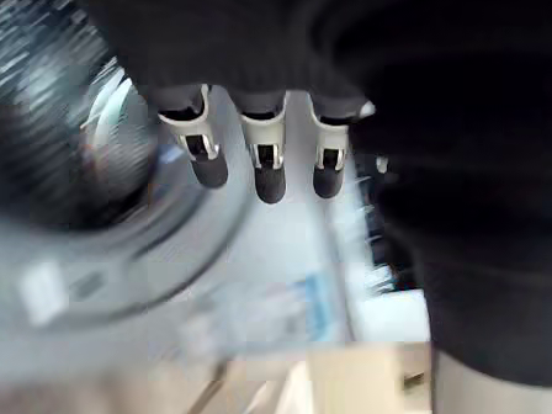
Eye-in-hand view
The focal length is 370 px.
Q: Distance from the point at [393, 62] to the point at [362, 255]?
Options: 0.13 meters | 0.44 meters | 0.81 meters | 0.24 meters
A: 0.24 meters
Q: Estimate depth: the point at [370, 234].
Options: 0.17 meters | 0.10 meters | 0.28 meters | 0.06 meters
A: 0.28 meters
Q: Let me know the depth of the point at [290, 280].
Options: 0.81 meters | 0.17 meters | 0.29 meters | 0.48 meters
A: 0.29 meters
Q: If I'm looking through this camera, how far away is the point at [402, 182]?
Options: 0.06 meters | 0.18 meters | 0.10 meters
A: 0.06 meters
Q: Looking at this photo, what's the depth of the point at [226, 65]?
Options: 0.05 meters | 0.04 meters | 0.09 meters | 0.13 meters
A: 0.09 meters
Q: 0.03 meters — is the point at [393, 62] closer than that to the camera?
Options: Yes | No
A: No
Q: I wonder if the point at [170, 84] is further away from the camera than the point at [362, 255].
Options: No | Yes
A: No
